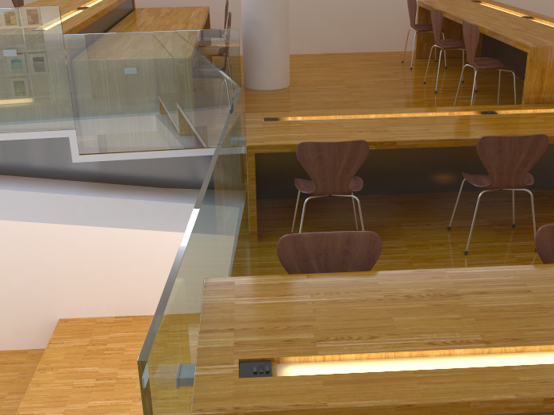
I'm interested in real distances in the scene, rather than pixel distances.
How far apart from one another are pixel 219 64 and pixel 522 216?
2181 mm

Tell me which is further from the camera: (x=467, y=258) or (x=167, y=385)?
(x=467, y=258)

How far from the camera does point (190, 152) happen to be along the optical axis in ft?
15.6

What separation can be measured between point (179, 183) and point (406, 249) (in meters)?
1.81

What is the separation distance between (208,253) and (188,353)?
62cm

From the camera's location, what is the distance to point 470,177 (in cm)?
408

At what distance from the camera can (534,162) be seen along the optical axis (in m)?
3.84

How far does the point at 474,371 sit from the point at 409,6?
5924 mm

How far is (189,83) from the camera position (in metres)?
4.59

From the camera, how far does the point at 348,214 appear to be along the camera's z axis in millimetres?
4601

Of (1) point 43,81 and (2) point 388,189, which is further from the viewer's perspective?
(2) point 388,189

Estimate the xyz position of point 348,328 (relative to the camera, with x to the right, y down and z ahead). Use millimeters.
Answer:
(220, 369, 2143)

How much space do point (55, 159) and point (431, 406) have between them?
12.3ft

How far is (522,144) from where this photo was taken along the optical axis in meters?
3.77

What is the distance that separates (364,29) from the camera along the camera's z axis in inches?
321

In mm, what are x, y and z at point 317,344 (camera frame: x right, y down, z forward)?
(120, 404, 2059)

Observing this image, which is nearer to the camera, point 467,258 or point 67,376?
point 467,258

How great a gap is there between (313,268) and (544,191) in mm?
2897

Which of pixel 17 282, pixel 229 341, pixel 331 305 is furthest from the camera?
pixel 17 282

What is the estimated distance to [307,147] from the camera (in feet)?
12.2

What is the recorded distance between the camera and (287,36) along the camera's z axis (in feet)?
21.0

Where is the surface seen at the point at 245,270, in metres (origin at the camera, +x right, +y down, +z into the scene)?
(-0.17, 0.35, 3.87)

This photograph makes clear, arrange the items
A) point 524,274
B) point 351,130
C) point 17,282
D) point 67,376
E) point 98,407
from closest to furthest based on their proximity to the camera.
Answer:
1. point 524,274
2. point 351,130
3. point 98,407
4. point 67,376
5. point 17,282
